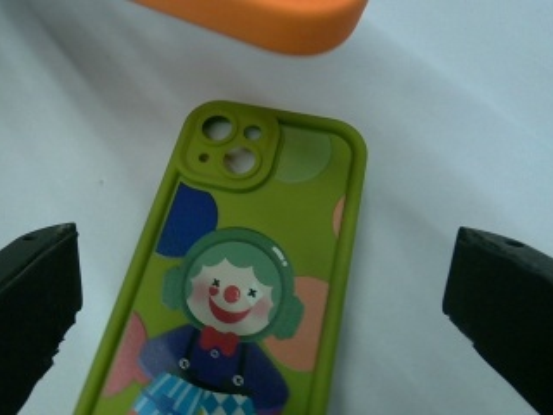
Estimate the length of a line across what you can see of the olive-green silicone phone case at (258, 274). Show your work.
Actual size ~ 7.5 cm
Edge pixels: (135, 254), (344, 288)
Size in pixels = sqrt((344 - 135)**2 + (288 - 254)**2) = 212 px
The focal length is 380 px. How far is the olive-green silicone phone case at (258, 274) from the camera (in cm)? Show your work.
Depth = focal length * actual size / size in pixels = 380 * 7.5 / 212 = 13.4 cm
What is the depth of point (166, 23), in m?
0.200
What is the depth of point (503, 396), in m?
0.118
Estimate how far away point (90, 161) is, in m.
0.170
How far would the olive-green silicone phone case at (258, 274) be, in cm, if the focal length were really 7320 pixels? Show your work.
Depth = focal length * actual size / size in pixels = 7320 * 7.5 / 212 = 259.0 cm
